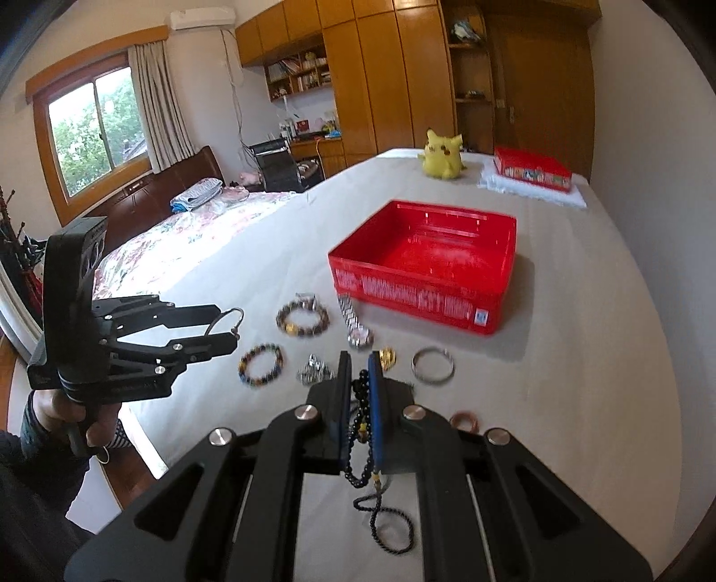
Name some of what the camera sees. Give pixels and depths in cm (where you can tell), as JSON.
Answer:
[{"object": "black bead necklace", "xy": [363, 430]}, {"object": "watch", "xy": [356, 323], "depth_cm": 37.0}, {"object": "empty red bin", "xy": [430, 264], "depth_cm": 45.6}]

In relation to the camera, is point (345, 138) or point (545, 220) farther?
point (345, 138)

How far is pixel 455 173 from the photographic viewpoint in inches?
30.69

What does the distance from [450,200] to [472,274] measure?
1.081ft

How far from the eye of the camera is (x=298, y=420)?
7.3 cm

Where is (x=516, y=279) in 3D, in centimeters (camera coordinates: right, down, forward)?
(25.2, -2.3, 39.1)

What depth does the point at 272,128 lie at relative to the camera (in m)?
2.967

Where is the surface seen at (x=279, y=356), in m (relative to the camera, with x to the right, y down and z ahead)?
(-0.104, 0.081, 0.341)

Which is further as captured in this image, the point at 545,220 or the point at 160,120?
the point at 160,120

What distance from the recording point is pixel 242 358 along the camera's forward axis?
0.341m

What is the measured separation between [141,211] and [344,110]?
6.996 feet

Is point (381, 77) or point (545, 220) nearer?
point (545, 220)

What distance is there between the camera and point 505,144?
214.7 centimetres

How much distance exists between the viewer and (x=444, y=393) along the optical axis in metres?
0.271

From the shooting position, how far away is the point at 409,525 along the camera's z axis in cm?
16.8

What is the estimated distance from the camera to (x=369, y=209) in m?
0.671

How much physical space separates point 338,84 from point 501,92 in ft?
5.048

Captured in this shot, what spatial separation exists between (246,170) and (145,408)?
3.186m
